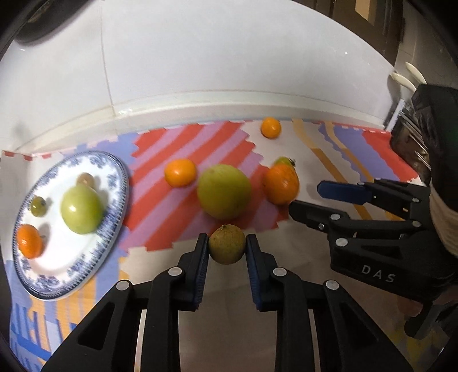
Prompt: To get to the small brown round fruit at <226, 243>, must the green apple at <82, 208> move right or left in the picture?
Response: right

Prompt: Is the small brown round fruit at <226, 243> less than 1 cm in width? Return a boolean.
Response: false

